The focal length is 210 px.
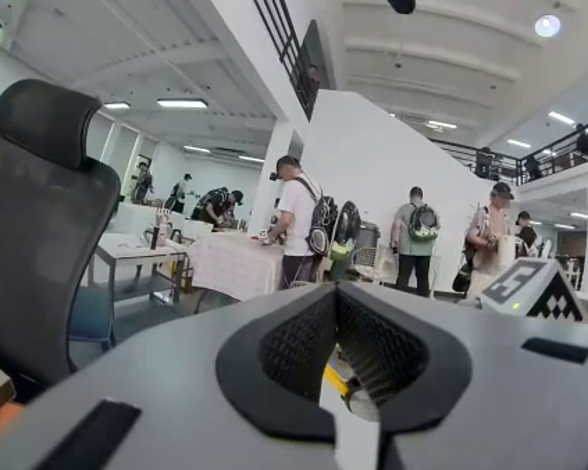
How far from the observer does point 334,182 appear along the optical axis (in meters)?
3.570

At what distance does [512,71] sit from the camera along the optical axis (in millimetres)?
2633

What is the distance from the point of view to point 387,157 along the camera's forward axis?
131.30 inches

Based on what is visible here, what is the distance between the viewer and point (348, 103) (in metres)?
3.559

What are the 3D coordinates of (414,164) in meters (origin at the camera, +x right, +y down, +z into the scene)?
(2.172, -1.215, 3.206)

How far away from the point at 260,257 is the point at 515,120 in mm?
7930

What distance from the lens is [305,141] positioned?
12.361 ft

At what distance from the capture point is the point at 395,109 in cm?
594.2

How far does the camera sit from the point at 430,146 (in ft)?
10.254

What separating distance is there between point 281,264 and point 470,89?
7321 millimetres

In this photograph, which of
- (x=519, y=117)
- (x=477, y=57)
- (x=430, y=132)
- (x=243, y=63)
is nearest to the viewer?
(x=243, y=63)

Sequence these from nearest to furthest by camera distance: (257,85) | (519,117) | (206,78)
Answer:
(257,85)
(206,78)
(519,117)

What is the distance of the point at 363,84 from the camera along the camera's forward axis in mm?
5286

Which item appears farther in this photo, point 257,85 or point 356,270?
point 356,270

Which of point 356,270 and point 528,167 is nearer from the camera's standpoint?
point 356,270

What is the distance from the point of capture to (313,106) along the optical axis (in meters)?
3.926

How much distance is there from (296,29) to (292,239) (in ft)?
11.922

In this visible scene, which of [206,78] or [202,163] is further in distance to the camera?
[202,163]

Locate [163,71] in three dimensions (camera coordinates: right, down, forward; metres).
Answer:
(-2.132, -2.303, 2.399)

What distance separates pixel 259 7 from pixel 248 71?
0.894 metres

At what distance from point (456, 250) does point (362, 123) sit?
2.999m

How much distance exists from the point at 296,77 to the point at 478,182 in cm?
409.8

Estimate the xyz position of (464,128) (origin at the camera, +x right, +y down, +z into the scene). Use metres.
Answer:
(6.309, -3.740, 5.444)
